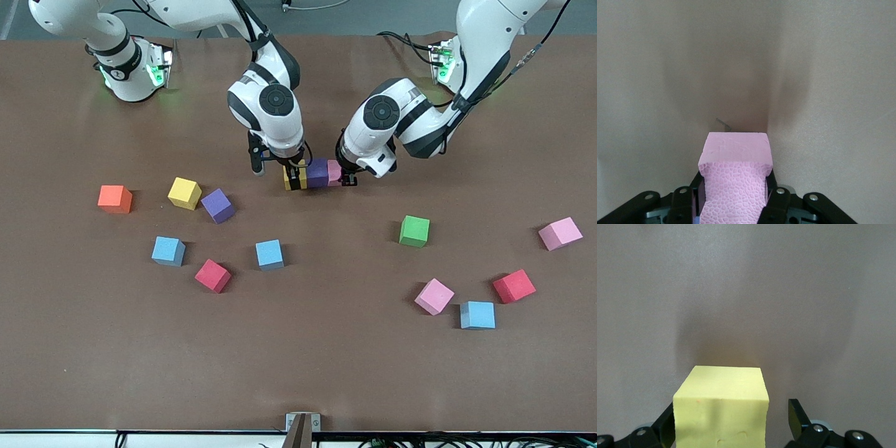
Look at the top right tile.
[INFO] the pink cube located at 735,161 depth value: 5.3 in
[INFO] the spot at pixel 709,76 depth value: 7.3 in
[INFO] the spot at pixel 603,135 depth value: 9.1 in
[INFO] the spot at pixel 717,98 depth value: 7.4 in
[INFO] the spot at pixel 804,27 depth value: 6.2 in
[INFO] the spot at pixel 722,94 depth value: 7.4 in
